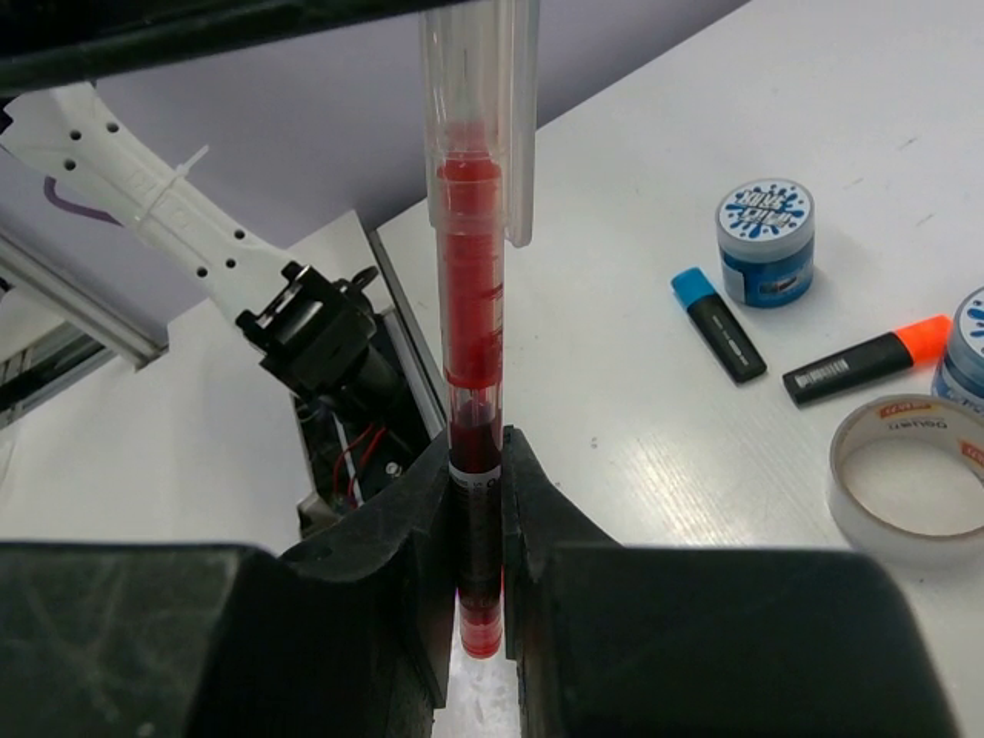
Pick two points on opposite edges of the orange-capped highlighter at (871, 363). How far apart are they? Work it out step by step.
Actual size: about 2.5 cm
Endpoints: (864, 342), (876, 378)
Size in the image = sqrt((876 - 864)^2 + (378 - 342)^2) = 38 px
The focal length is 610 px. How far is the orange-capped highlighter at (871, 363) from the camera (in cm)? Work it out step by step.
Distance from the camera = focal length * actual size / size in the image = 610 * 2.5 / 38 = 40.1 cm
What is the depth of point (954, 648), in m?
0.301
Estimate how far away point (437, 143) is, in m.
0.076
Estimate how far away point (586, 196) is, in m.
0.593
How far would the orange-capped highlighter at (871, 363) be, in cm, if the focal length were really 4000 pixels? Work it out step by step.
Distance from the camera = focal length * actual size / size in the image = 4000 * 2.5 / 38 = 263.2 cm
